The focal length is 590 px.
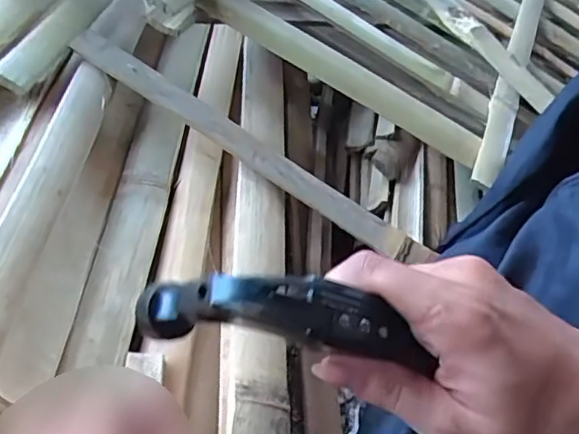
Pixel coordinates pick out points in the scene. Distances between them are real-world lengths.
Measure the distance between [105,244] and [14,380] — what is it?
91mm

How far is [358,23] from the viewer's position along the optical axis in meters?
0.475

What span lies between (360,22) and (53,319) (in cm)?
32.6

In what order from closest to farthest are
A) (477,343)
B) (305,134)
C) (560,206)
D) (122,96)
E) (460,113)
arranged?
1. (477,343)
2. (560,206)
3. (122,96)
4. (460,113)
5. (305,134)

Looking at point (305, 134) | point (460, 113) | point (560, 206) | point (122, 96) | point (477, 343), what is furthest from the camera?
point (305, 134)

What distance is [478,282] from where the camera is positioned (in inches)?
9.16

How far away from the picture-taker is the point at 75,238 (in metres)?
0.335

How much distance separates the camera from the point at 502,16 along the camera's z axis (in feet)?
1.858

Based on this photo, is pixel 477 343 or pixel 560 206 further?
pixel 560 206

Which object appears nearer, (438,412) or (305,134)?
(438,412)

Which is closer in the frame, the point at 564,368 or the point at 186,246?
the point at 564,368

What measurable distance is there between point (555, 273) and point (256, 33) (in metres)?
0.255

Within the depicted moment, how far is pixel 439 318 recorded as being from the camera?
0.717 ft

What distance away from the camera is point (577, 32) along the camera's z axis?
607 mm

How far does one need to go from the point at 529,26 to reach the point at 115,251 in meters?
0.441

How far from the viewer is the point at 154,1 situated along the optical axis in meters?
0.385

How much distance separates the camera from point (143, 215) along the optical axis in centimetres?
35.4

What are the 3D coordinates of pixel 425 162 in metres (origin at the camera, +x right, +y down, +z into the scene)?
(0.112, -0.045, 0.484)

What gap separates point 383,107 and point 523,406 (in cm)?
25.8

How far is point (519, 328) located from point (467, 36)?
33.1 cm

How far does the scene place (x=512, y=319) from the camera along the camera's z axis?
224mm

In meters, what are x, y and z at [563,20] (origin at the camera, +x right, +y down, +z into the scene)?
(0.285, -0.204, 0.611)

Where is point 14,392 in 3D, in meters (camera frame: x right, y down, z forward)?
(-0.126, 0.080, 0.269)
